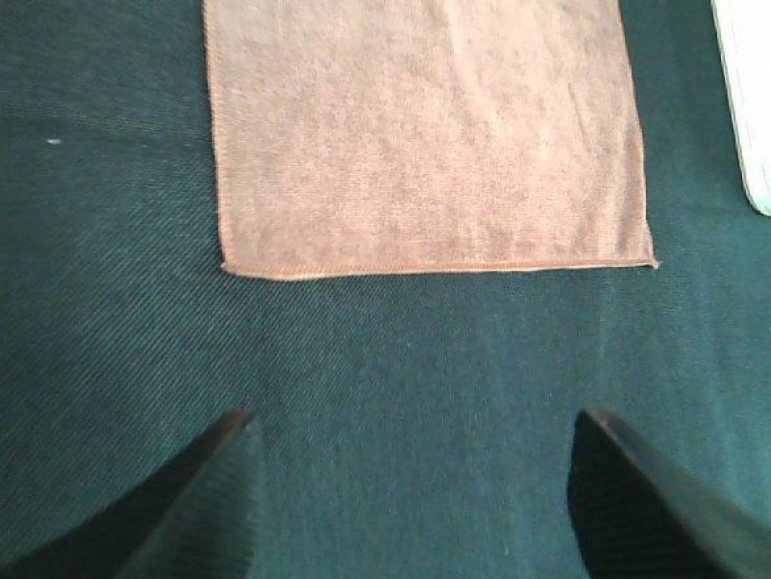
in-plane offset from the gripper axis to the towel at (425, 132) (cm) = 0.9 right; 2.6 up
camera range to the towel at (425, 132) (cm) = 35.2
